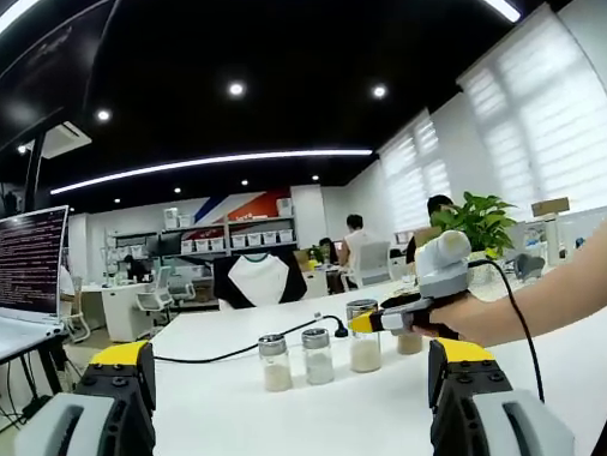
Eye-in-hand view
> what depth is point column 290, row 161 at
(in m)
The depth is 4.760 m.
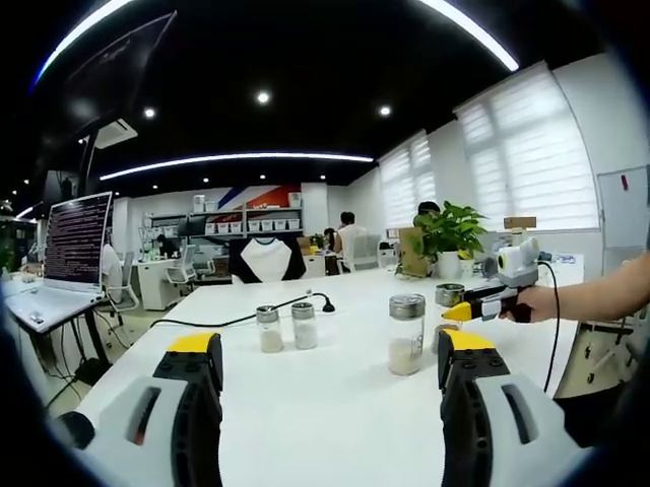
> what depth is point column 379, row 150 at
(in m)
The depth is 4.175 m.
